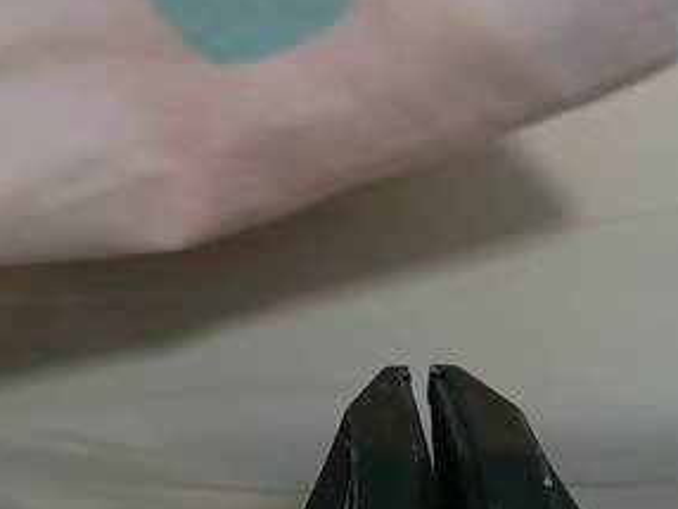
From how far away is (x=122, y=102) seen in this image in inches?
6.50

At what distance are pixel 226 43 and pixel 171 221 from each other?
3.2 cm

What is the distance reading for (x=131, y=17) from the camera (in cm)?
16.8

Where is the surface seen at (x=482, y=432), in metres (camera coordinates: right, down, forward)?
(0.013, 0.016, 0.088)

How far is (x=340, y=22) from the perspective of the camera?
163 millimetres

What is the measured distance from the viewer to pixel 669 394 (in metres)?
0.21

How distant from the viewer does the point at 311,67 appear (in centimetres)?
16.3

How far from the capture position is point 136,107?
0.541ft

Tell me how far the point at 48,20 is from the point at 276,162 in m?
0.05

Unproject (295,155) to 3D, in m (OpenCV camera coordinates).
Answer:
(-0.007, -0.017, 0.163)

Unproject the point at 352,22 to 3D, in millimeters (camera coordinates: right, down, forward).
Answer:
(2, -39, 163)

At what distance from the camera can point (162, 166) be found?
162mm

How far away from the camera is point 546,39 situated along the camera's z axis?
15.7 centimetres

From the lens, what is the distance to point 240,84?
0.17 metres
